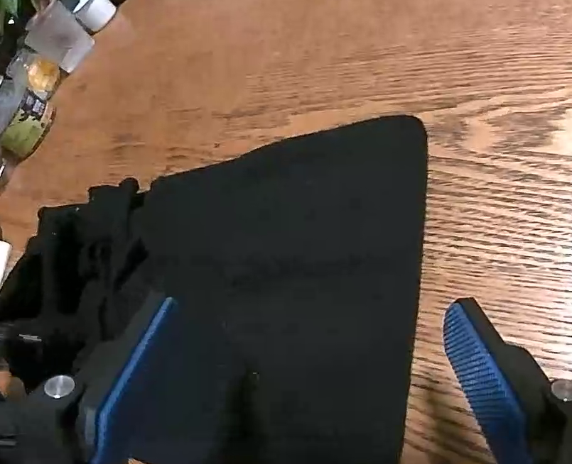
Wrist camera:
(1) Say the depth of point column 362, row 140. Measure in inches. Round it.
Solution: 10
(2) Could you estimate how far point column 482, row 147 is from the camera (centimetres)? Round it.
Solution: 21
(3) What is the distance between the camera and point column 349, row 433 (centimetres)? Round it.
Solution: 18
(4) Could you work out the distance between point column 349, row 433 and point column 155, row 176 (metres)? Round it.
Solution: 0.26
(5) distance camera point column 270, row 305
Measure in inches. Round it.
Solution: 9
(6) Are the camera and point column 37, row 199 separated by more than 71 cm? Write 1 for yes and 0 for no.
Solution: 0
